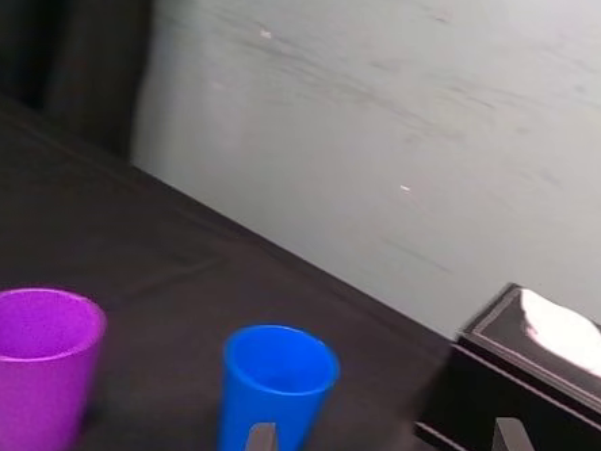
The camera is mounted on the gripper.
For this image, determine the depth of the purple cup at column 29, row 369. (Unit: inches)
10.3

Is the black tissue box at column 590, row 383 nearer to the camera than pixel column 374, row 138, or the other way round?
black tissue box at column 590, row 383

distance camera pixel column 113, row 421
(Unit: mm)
337

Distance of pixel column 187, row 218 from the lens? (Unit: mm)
624

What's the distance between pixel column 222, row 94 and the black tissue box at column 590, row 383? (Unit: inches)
31.4

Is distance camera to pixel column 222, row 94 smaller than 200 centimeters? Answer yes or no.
Yes

